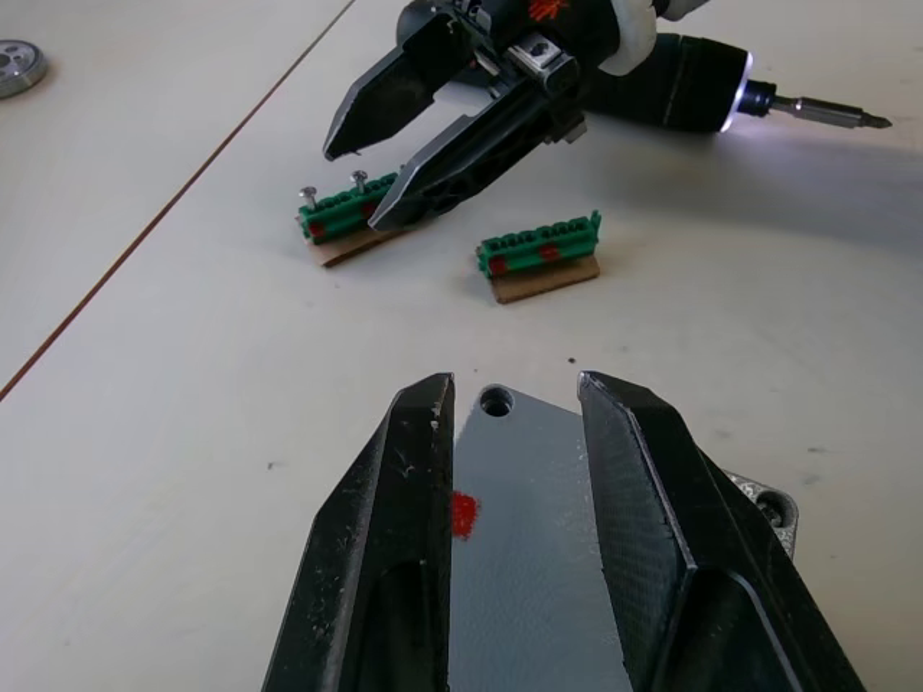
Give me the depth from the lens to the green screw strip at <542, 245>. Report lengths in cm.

22 centimetres, roughly.

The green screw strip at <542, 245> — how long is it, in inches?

It's 2 inches long.

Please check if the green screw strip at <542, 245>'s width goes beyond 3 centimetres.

No

